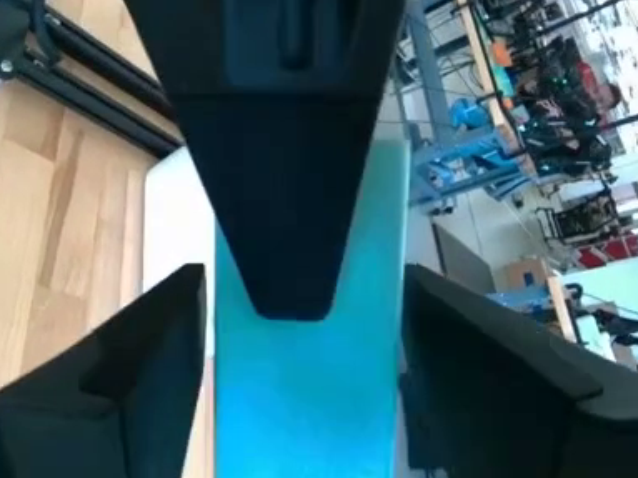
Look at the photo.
Euclidean distance, fingertips → the teal block at 304,373? 1.7cm
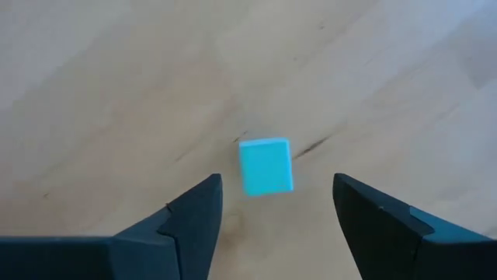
Euclidean distance, fingertips → the teal block at 265,152? 4.3cm
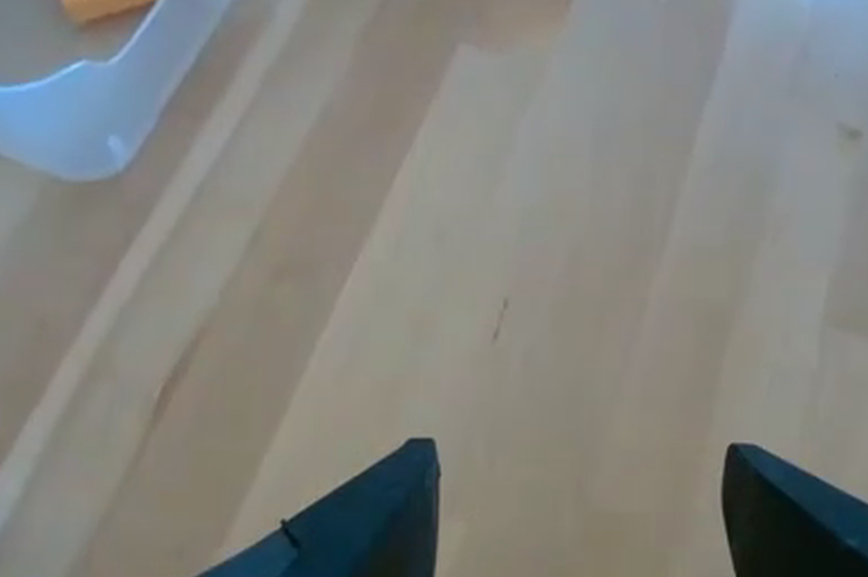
Euclidean distance, fingertips → the white bin at 68,121? 27.8cm
